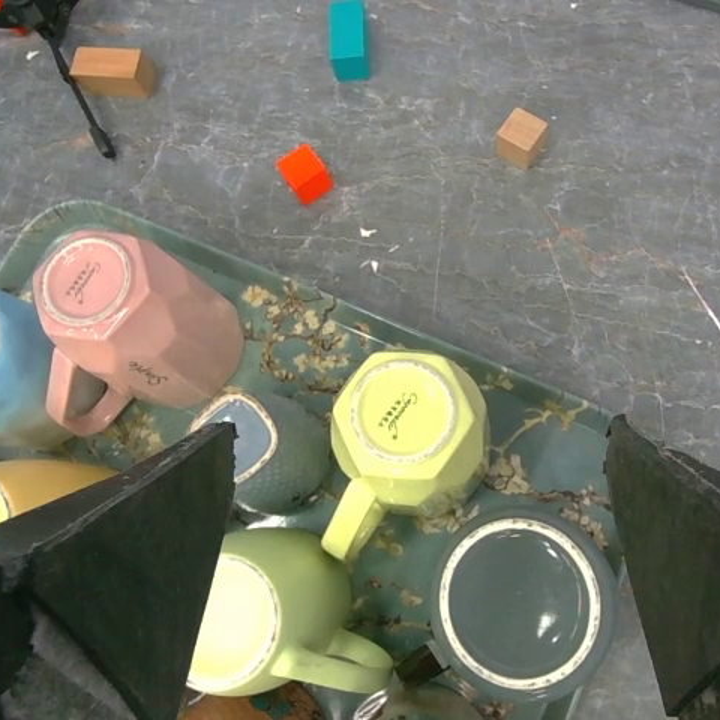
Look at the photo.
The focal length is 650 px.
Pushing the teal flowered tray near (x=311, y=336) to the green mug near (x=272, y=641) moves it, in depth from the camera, closer
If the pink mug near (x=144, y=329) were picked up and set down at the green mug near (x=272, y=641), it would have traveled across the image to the right.
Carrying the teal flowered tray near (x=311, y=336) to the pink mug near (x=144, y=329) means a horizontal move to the left in the frame.
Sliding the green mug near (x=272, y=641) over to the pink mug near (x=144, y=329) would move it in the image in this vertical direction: up.
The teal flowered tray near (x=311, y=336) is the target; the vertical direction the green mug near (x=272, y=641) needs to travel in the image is up.
